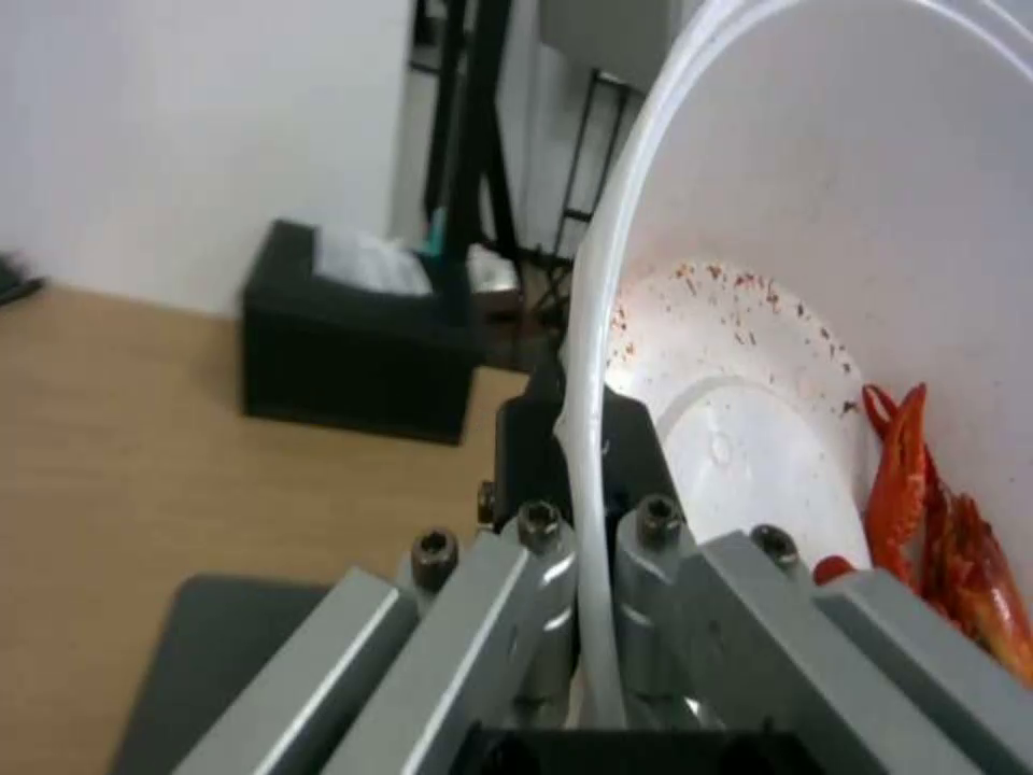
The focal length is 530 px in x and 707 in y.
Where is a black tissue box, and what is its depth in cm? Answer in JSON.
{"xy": [342, 356], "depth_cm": 45.6}
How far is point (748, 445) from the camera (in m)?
0.203
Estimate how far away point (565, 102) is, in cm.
261.8
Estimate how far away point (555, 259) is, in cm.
289.9
